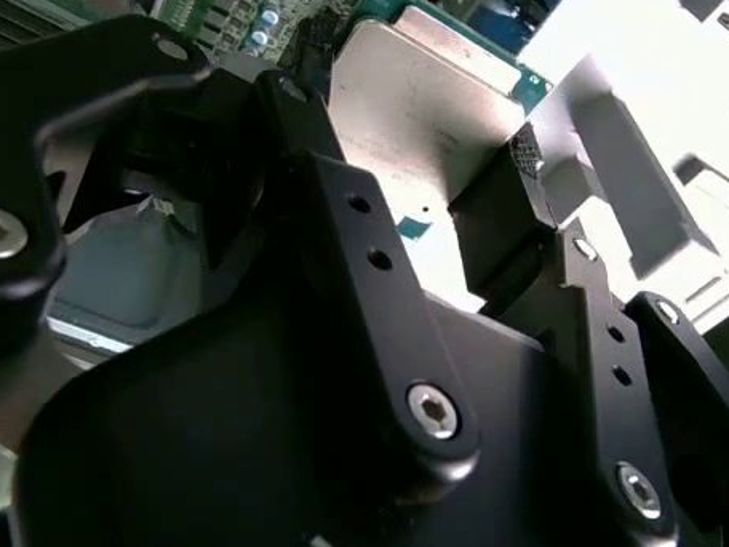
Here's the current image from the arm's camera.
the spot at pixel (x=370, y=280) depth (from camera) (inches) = 3
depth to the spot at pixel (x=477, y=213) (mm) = 156
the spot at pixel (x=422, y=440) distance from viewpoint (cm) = 7
